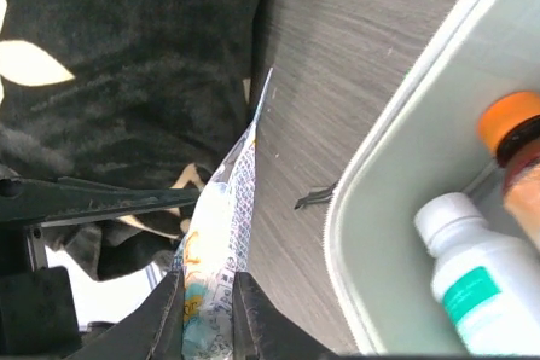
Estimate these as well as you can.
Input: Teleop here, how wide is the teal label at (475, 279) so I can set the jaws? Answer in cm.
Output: Best guess: 1.3cm.
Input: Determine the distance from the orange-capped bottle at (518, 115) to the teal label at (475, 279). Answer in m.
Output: roughly 0.071m
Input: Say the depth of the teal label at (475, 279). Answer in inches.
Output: That's 7.7in.
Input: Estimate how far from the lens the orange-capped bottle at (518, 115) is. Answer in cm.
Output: It's roughly 19.6cm from the lens.
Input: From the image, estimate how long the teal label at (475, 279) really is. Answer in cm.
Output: It's about 2.5cm long.
